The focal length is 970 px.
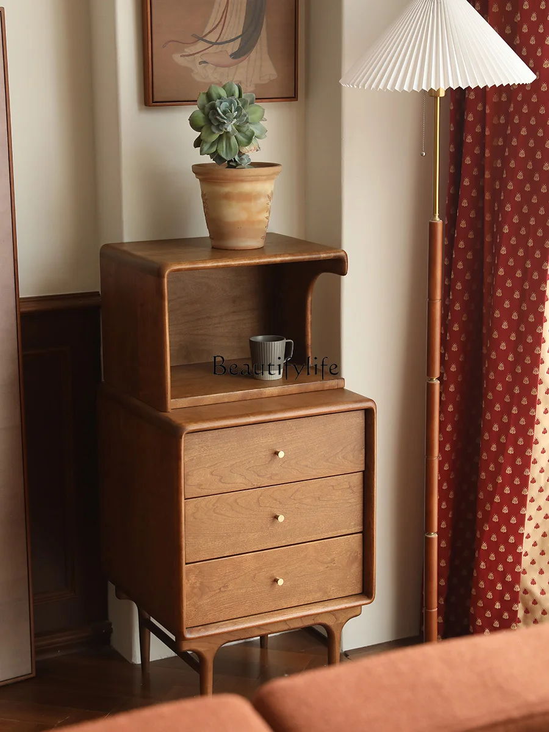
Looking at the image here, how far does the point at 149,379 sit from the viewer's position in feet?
7.47

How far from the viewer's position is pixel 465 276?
105 inches

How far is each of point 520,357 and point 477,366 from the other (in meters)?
0.22

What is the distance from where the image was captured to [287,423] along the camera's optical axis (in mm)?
2248

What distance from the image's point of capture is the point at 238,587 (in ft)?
7.39

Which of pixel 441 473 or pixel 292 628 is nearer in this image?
pixel 292 628

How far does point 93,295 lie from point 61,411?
13.3 inches

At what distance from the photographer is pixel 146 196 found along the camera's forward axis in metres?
2.51

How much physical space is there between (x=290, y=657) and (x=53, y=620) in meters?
0.69

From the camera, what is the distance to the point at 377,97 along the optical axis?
2.58 m

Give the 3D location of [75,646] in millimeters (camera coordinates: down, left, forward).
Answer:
(818, 580, 2814)

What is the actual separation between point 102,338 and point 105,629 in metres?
0.88

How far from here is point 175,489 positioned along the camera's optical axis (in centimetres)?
215

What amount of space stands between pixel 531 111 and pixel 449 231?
42cm

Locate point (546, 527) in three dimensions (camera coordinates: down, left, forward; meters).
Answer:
(0.43, -0.72, 2.56)

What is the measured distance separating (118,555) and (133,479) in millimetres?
278

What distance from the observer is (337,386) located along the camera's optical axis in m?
2.44

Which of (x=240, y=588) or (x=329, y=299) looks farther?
(x=329, y=299)

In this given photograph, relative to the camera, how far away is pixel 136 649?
274cm

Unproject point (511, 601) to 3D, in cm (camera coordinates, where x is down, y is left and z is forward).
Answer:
(64, -64, 262)

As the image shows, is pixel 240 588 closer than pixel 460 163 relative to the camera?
Yes
